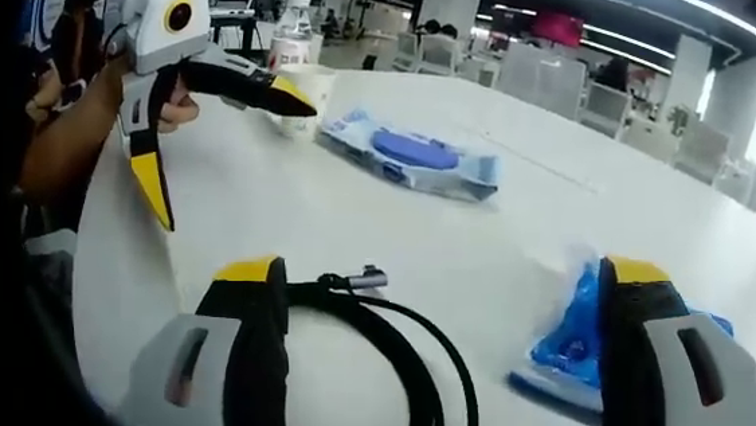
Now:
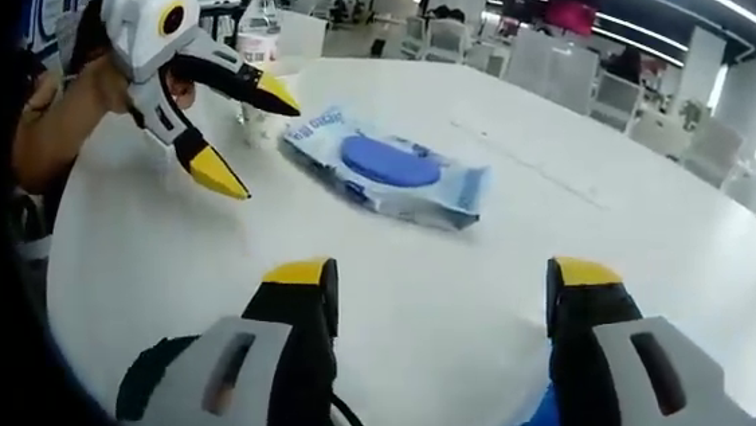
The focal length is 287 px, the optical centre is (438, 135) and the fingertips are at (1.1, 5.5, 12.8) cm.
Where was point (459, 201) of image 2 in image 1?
[478, 178]
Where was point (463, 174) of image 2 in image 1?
[477, 161]
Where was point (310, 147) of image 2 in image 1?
[348, 137]
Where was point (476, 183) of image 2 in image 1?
[490, 166]
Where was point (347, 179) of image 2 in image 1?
[385, 161]
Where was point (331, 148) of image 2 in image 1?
[364, 139]
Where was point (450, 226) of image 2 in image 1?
[473, 198]
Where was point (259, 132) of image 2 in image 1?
[296, 126]
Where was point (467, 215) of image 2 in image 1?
[488, 187]
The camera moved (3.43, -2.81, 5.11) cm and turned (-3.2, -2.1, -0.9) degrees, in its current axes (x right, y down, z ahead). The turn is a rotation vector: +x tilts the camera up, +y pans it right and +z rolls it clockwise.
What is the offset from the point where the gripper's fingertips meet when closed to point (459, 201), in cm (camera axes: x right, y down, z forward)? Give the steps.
Match in image 1: (478, 178)
Lens distortion: small
With the camera's turn undone = (478, 178) rotated by (3.2, 2.1, 0.9) degrees = (488, 163)
Parallax in y = 163 - 201 = -38 px
Pixels from centre = 163 - 135 = 28 px
Depth = (focal length · move down - pixels from centre · move ahead) / parallax = (287 · (-2.81) - 28 · 5.11) / (-38) = (-806.47 - 143.08) / (-38) = -949.55 / (-38) = 25.0 cm
Right of the camera = (x - centre x) · depth / focal length = (459 - 438) · 25.0 / 287 = 1.8 cm
Down from the camera = (y - centre y) · depth / focal length = (201 - 135) · 25.0 / 287 = 5.7 cm
Offset = (right, down, depth) - fingertips = (1.8, 5.7, 25.0) - (1.1, 5.5, 12.8) = (0.7, 0.2, 12.2) cm
Would closing now pinch that exact spot? no
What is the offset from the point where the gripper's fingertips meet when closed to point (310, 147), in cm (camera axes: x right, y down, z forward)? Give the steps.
Match in image 1: (348, 137)
Lens distortion: too large to triangulate
Estimated depth ≈ 26.5 cm
Right of the camera ≈ -12.7 cm
Down from the camera ≈ 1.1 cm
Offset = (right, down, depth) - fingertips = (-12.7, 1.1, 26.5) - (1.1, 5.5, 12.8) = (-13.8, -4.4, 13.7) cm
Would closing now pinch that exact spot? no
